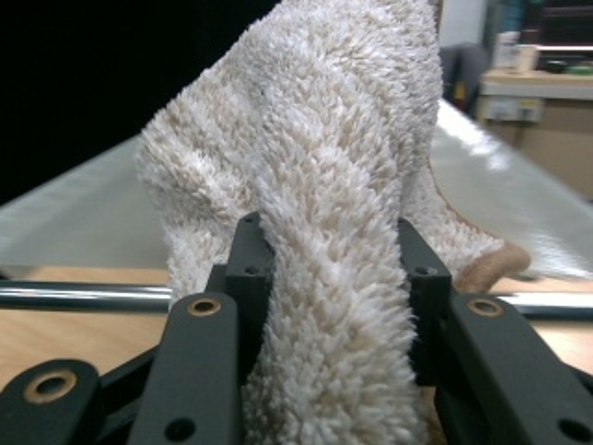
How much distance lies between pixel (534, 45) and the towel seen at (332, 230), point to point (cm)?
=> about 187.3 cm
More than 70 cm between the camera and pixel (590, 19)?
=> yes
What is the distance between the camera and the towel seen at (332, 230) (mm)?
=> about 82 mm
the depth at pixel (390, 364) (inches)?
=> about 2.9 in
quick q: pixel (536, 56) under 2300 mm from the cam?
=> yes
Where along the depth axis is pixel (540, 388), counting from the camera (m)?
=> about 0.054 m
